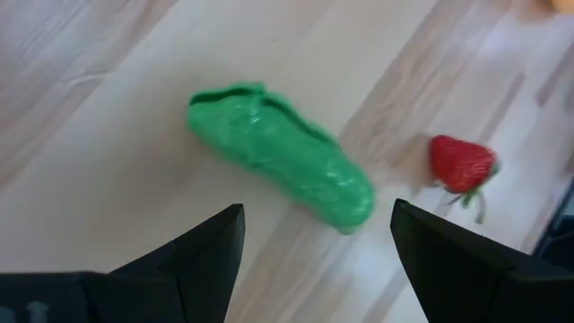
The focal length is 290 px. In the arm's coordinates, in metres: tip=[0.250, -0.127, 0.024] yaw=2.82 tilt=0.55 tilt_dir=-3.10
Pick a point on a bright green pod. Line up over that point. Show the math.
Bright green pod: at (279, 166)
Spot straight below the gripper: (279, 197)
Error right in the picture ≈ -0.010 m
Error up in the picture ≈ 0.019 m
Picture right, in the arm's axes = (cos(yaw), sin(yaw)) = (cos(2.82), sin(2.82)) = (-0.949, 0.316)
Picture up, in the arm's axes = (-sin(yaw), cos(yaw)) = (-0.316, -0.949)
Move = error right * picture right + error up * picture up = -0.010 * (-0.949, 0.316) + 0.019 * (-0.316, -0.949) = (0.003, -0.021) m
New position = tip + move = (0.250, -0.127) + (0.003, -0.021) = (0.253, -0.148) m
Distance to move = sqrt(0.003^2 + (-0.021)^2) = 0.021 m
Lined up before moving (within 0.02 m)? 0.021 >= 0.02, so no
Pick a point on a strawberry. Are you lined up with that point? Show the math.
Strawberry: at (462, 165)
Spot straight below the gripper: (279, 197)
Error right in the picture ≈ 0.097 m
Error up in the picture ≈ 0.011 m
Picture right, in the arm's axes = (cos(yaw), sin(yaw)) = (cos(2.82), sin(2.82)) = (-0.949, 0.316)
Picture up, in the arm's axes = (-sin(yaw), cos(yaw)) = (-0.316, -0.949)
Move = error right * picture right + error up * picture up = 0.097 * (-0.949, 0.316) + 0.011 * (-0.316, -0.949) = (-0.096, 0.020) m
New position = tip + move = (0.250, -0.127) + (-0.096, 0.020) = (0.154, -0.107) m
Distance to move = sqrt((-0.096)^2 + 0.020^2) = 0.098 m
Lined up (within 0.02 m)? 0.098 >= 0.02, so no
